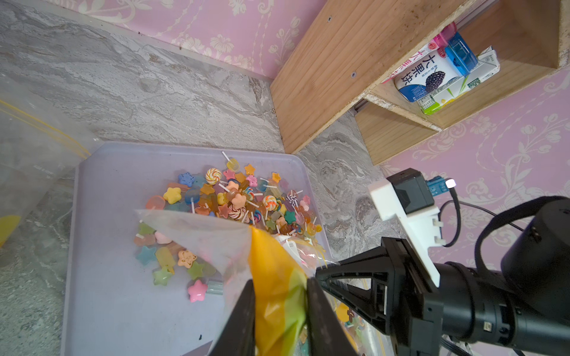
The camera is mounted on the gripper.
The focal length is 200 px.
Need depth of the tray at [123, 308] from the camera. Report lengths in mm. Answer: ~221 millimetres
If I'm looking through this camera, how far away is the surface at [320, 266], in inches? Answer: ~9.0 inches
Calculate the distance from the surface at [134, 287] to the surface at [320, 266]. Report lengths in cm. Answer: ~21.8 centimetres
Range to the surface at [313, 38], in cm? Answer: ~40.2 centimetres
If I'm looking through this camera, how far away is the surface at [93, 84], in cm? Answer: ~29.4 centimetres
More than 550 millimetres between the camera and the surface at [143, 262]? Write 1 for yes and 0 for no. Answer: 0
